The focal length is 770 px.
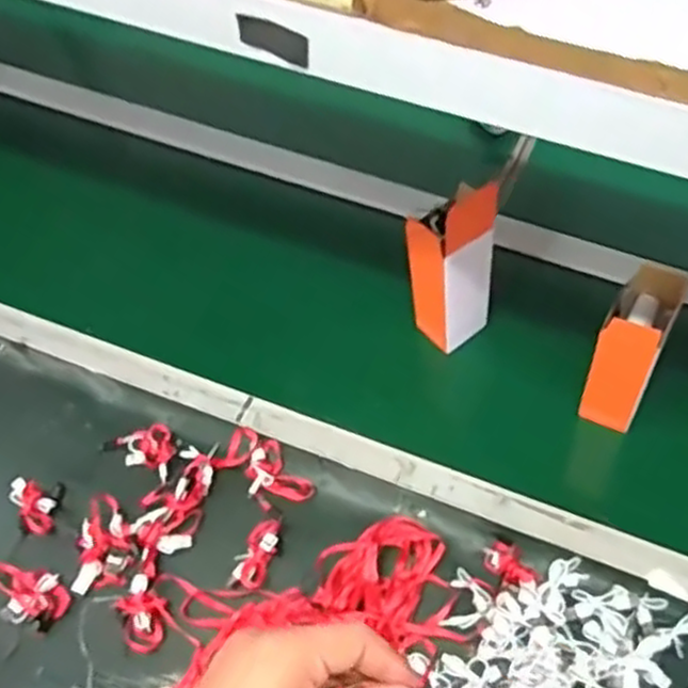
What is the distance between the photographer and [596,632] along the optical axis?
69.1 centimetres

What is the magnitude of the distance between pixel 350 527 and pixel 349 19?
1.776ft

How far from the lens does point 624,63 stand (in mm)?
340

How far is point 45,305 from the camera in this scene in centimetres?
150.6

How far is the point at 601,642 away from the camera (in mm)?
684

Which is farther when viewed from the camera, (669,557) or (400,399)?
(400,399)

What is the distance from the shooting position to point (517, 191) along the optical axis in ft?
3.362

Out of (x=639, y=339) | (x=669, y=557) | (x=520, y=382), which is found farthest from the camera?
(x=520, y=382)

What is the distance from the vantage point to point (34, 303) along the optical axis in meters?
1.508

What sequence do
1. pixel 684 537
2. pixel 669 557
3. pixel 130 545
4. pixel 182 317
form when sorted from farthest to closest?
pixel 182 317 > pixel 684 537 > pixel 130 545 > pixel 669 557

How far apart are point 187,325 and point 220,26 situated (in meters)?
1.075

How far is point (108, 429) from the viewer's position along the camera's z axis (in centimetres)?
91.8

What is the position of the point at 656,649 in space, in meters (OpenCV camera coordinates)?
(0.297, 0.290, 0.676)

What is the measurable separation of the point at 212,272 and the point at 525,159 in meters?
0.635

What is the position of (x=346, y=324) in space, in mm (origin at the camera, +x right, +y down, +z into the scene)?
(10, -27, 1275)

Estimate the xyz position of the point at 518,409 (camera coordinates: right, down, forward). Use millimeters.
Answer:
(265, 99, 1131)

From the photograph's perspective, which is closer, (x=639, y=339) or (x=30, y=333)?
(x=639, y=339)

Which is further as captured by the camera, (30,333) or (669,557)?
(30,333)

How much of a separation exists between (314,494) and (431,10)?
56.7 centimetres

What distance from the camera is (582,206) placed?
99.2 centimetres

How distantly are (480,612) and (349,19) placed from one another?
1.796ft

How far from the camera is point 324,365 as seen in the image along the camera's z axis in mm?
1304

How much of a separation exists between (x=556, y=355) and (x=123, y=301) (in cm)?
81.1
